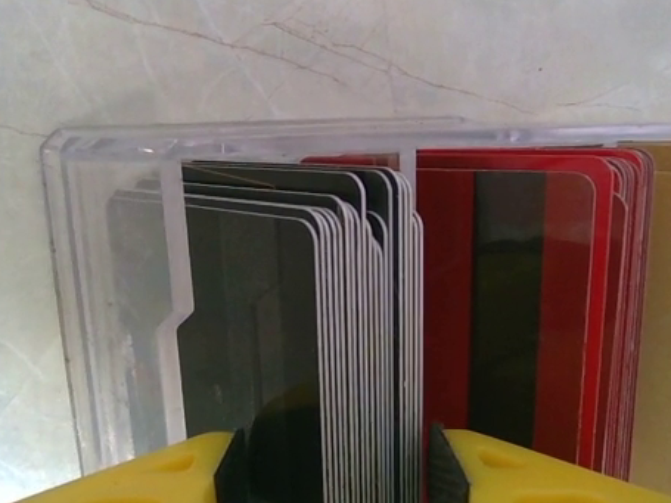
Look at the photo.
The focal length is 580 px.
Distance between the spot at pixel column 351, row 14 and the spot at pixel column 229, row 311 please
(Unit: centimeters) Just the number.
7.7
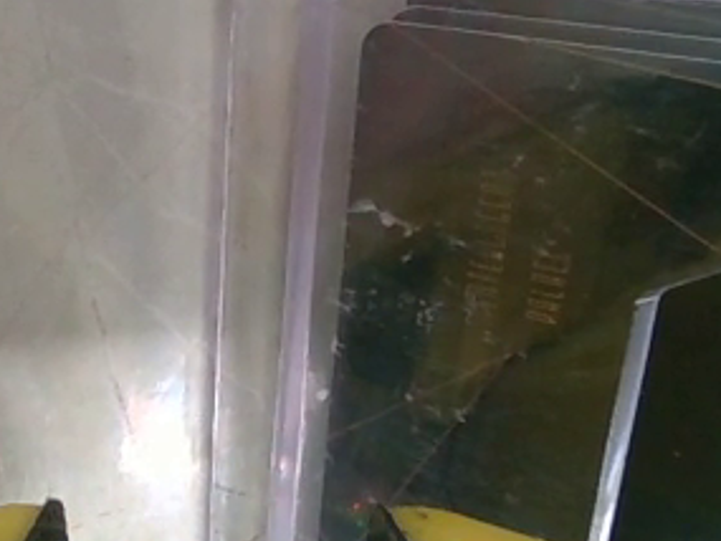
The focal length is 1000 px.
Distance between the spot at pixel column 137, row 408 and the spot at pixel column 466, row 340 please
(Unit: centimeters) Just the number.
3.6
